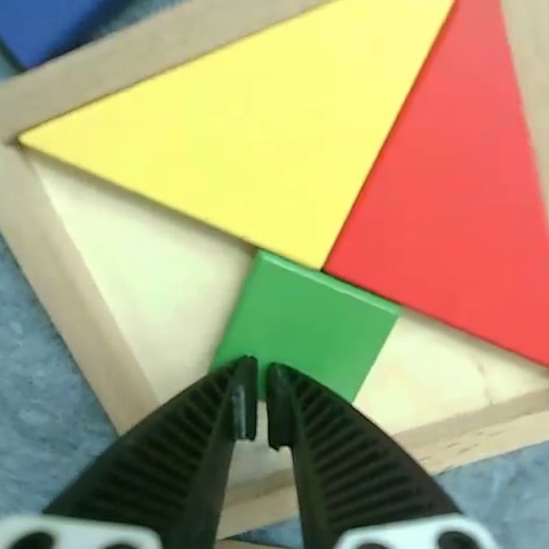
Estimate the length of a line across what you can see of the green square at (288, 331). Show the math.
Real size ≈ 3.5 cm
Endpoints: (235, 309), (371, 366)
Apparent size = sqrt((371 - 235)^2 + (366 - 309)^2) = 147 px
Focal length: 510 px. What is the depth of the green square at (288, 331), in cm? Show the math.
Depth = focal length * real size / apparent size = 510 * 3.5 / 147 = 12.1 cm
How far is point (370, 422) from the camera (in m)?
0.100
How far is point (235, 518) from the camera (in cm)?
13.6
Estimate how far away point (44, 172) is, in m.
0.114
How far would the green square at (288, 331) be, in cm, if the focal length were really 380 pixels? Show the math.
Depth = focal length * real size / apparent size = 380 * 3.5 / 147 = 9.0 cm
